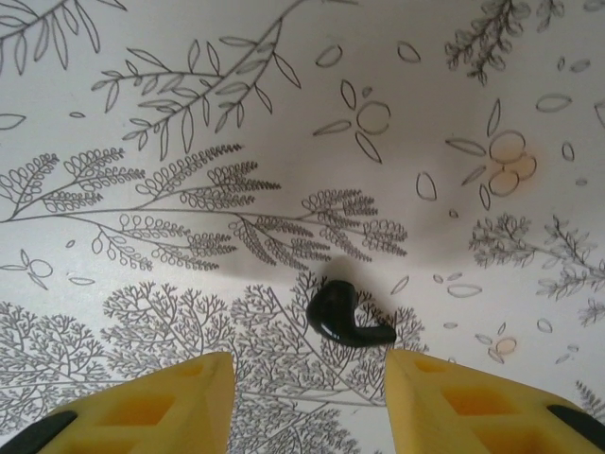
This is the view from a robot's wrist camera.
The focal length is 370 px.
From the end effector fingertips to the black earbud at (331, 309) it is 17 millimetres.
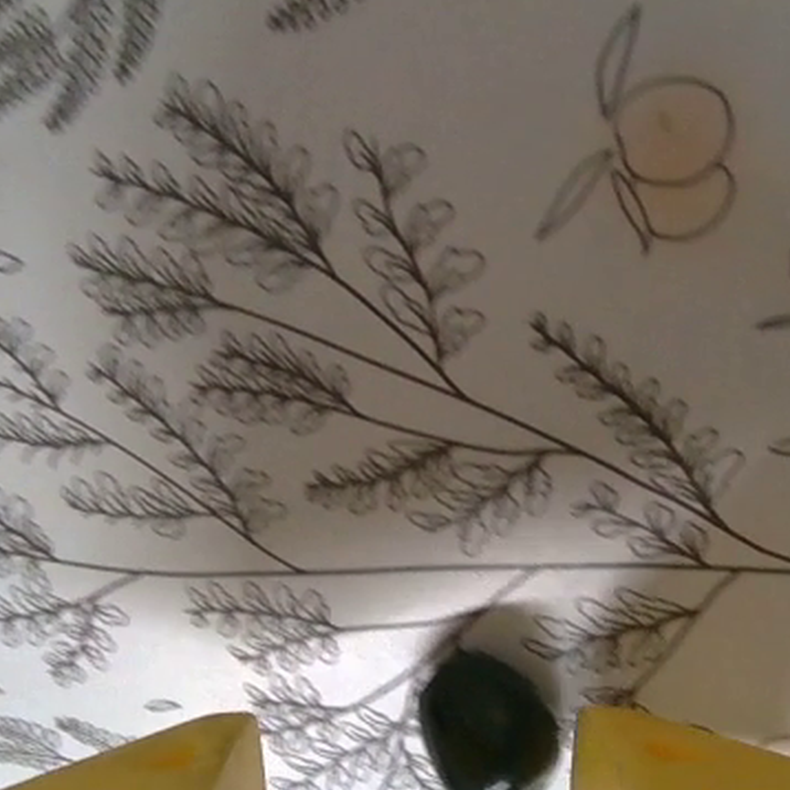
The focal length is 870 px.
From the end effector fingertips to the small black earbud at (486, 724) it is 8 millimetres.
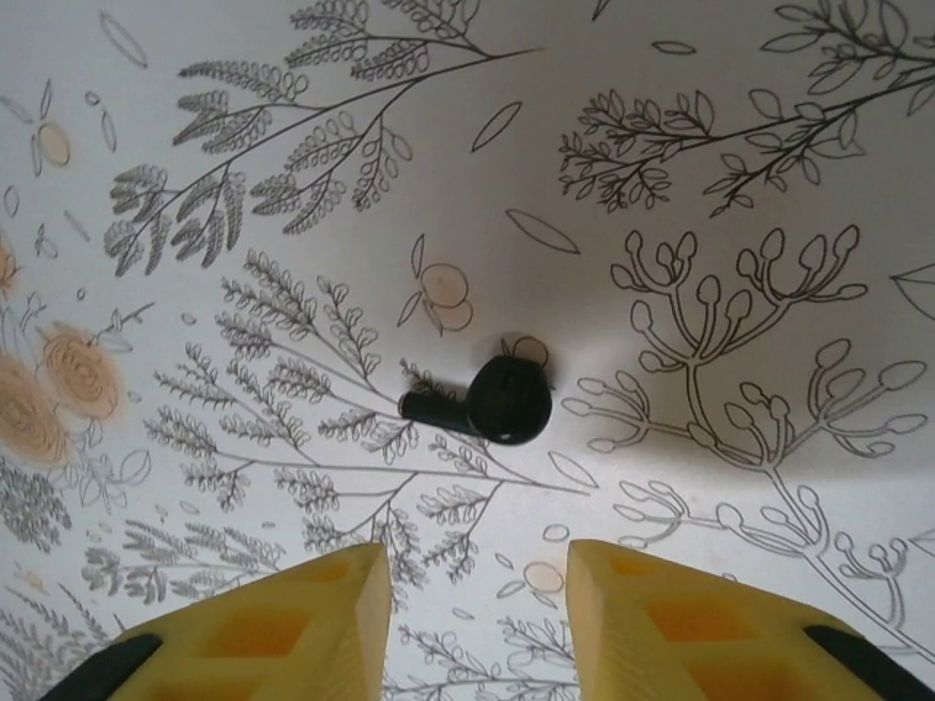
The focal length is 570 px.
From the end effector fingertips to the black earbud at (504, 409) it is 27 millimetres.
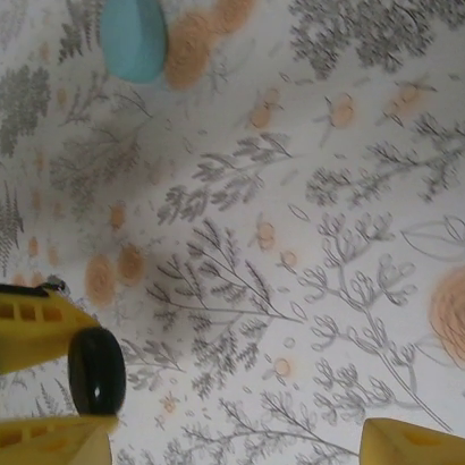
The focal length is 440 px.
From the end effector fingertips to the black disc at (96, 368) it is 141 millimetres.
